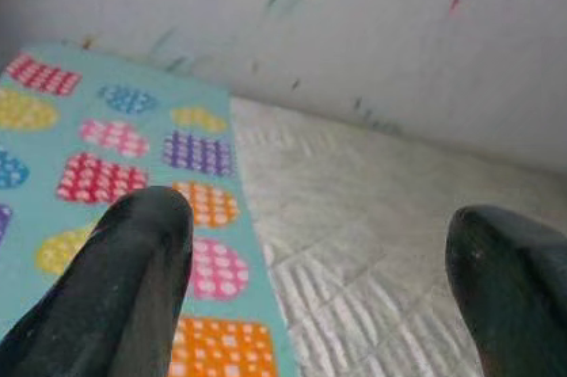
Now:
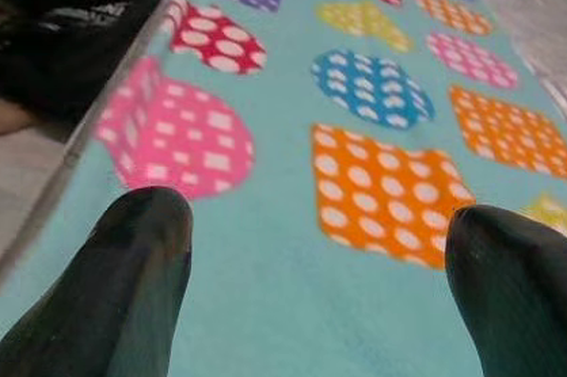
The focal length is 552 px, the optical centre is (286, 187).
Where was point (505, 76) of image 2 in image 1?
[234, 279]
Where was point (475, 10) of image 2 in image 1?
[228, 189]
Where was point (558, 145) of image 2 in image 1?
[264, 364]
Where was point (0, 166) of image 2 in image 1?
out of view
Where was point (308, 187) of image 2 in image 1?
out of view
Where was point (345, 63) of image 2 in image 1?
hidden
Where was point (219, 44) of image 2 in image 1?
out of view
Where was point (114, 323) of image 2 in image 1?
on the gripper
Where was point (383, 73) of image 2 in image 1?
hidden
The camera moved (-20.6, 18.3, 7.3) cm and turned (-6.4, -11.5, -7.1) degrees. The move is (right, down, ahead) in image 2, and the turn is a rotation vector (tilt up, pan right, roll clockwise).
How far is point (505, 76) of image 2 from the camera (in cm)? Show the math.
Same point in image 1: (234, 279)
Lens distortion: small
With the camera's turn undone = (234, 279) rotated by (6.4, 11.5, 7.1) degrees = (338, 216)
Shift in x = 338 − 505 = -167 px
Pixels from centre = 338 − 286 = 52 px
Depth = (focal length × move right − pixels from centre × move ahead) / shift = (552 × (-20.6) − 52 × 7.3) / (-167) = (-11371.2 − 379.6) / (-167) = -11750.8 / (-167) = 70.4 cm
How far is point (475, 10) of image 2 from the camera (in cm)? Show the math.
Same point in image 1: (228, 189)
Lens distortion: small
With the camera's turn undone = (228, 189) rotated by (6.4, 11.5, 7.1) degrees = (343, 127)
Shift in x = 343 − 475 = -132 px
Pixels from centre = 343 − 286 = 57 px
Depth = (focal length × move right − pixels from centre × move ahead) / shift = (552 × (-20.6) − 57 × 7.3) / (-132) = (-11371.2 − 416.1) / (-132) = -11787.3 / (-132) = 89.3 cm
